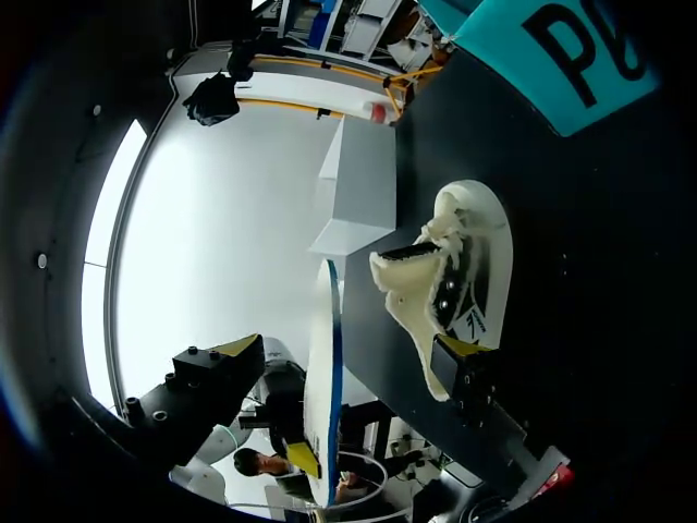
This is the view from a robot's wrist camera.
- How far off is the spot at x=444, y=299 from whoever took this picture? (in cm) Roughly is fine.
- 19 centimetres.
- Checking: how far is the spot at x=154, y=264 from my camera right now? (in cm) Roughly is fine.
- 130 centimetres.
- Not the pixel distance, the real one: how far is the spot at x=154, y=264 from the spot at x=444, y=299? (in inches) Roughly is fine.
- Best guess: 76 inches.
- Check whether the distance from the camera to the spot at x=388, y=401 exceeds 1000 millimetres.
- No.
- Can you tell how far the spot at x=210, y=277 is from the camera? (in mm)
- 1439 millimetres, roughly.
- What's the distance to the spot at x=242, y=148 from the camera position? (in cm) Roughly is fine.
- I'd say 160 centimetres.
